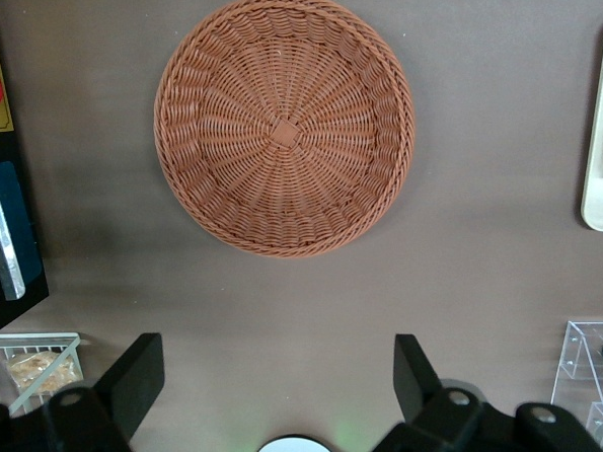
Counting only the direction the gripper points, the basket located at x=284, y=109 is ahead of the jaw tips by 330mm.
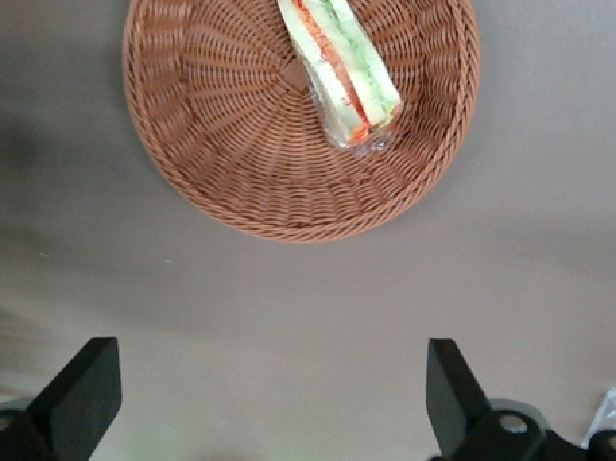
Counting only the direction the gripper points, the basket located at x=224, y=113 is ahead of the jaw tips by 334mm.
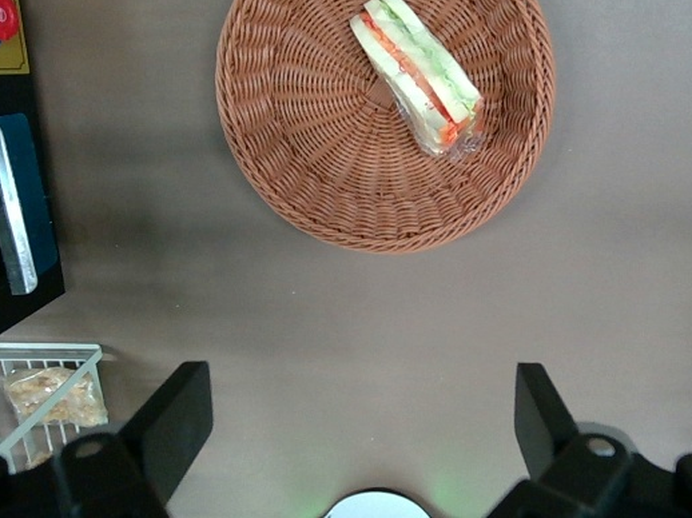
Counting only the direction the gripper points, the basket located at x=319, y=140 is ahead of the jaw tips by 354mm.
